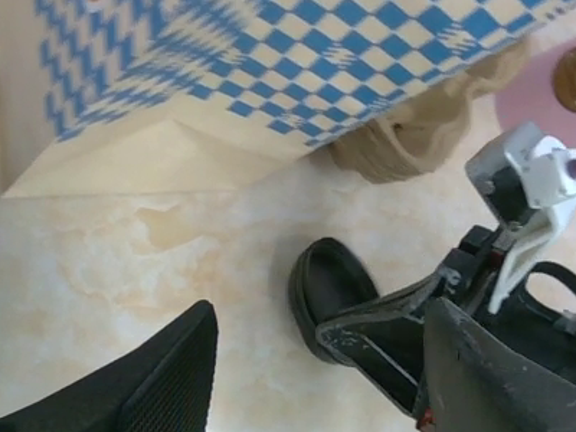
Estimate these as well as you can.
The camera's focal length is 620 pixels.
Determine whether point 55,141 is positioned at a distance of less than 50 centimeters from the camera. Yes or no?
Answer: Yes
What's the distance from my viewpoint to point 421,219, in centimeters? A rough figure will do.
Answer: 52 centimeters
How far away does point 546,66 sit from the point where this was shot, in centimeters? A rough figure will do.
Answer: 55 centimeters
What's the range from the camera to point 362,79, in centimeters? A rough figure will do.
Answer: 27 centimeters
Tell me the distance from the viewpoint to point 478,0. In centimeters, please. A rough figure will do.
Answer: 22 centimeters
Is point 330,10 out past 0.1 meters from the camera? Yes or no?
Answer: Yes
